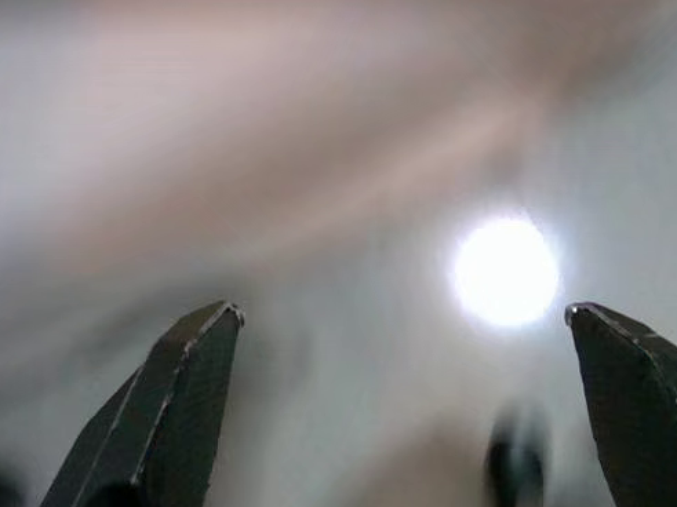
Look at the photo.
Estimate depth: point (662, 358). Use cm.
8.2 cm.
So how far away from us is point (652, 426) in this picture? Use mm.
78 mm.
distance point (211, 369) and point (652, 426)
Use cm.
6.9 cm.
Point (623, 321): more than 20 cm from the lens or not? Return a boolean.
False
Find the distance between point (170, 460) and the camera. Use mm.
76 mm.
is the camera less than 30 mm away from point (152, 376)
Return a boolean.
False
